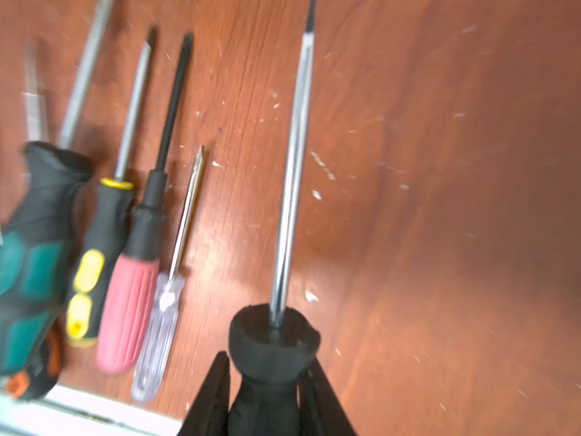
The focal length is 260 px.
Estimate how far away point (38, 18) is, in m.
0.133
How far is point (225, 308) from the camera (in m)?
0.159
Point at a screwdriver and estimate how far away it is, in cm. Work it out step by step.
Position in the image: (128, 306)
Edge pixels: (112, 372), (192, 38)
Apparent size = √((192 − 112)² + (372 − 38)²) = 343 px
True size ≈ 16.3 cm
Distance = focal length × true size ÷ apparent size = 260 × 16.3 ÷ 343 = 12.4 cm
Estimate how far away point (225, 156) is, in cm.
14.2
